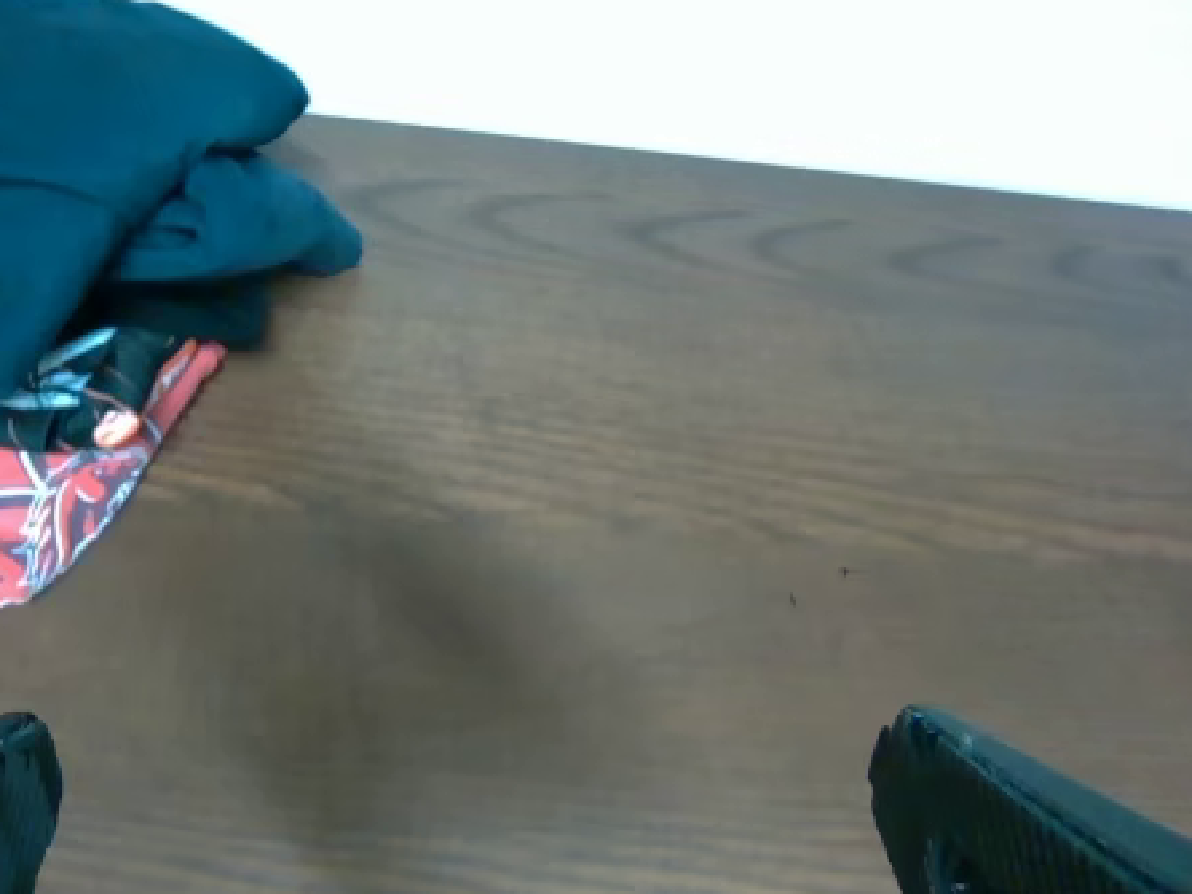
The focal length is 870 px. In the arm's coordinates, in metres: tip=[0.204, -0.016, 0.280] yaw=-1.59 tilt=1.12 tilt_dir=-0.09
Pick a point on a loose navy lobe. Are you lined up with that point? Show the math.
Loose navy lobe: at (263, 234)
Going straight down, the gripper lands: below the picture
Gap right in the picture ~ -0.075 m
Gap up in the picture ~ 0.301 m
Picture right, in the arm's axes = (cos(yaw), sin(yaw)) = (cos(-1.59), sin(-1.59)) = (-0.019, -1.000)
Picture up, in the arm's axes = (-sin(yaw), cos(yaw)) = (1.000, -0.019)
Move = gap right * picture right + gap up * picture up = -0.075 * (-0.019, -1.000) + 0.301 * (1.000, -0.019) = (0.302, 0.069) m
New position = tip + move = (0.204, -0.016) + (0.302, 0.069) = (0.506, 0.053) m
Distance to move = sqrt(0.302**2 + 0.069**2) = 0.310 m
Lined up (within 0.02 m)? 0.310 >= 0.02, so no
